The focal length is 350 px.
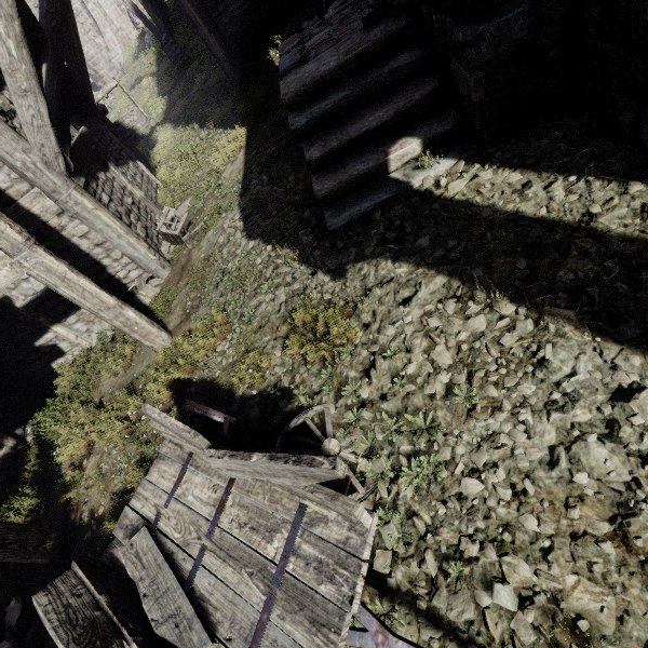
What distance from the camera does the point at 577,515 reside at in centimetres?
255

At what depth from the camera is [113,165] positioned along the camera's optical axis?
8693 mm

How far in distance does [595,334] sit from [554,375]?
0.51m

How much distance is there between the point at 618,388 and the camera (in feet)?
9.17

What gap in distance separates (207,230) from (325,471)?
7.03 m

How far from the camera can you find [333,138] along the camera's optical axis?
559 cm

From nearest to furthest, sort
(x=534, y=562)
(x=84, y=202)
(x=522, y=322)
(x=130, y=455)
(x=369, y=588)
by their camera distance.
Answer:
(x=534, y=562) < (x=369, y=588) < (x=522, y=322) < (x=130, y=455) < (x=84, y=202)

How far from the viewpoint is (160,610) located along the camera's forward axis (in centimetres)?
289

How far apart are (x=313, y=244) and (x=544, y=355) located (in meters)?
3.71

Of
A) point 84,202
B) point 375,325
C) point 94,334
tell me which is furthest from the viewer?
point 94,334

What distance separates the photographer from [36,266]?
498 cm

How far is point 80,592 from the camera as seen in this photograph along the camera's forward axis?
3302mm

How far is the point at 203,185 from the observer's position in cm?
931

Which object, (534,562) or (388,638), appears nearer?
(388,638)

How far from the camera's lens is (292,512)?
113 inches

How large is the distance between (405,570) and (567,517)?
4.51 feet

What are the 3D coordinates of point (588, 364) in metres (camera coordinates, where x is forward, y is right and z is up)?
(2.98, 2.31, -0.36)

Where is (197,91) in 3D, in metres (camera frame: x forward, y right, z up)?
(14.01, -5.06, 9.29)

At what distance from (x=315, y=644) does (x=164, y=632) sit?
1.36 meters

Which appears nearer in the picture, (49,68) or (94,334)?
(49,68)

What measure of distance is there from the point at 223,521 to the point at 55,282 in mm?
4365

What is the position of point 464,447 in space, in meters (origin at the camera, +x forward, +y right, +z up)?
(3.17, 1.31, -1.15)

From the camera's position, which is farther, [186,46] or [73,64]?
[186,46]
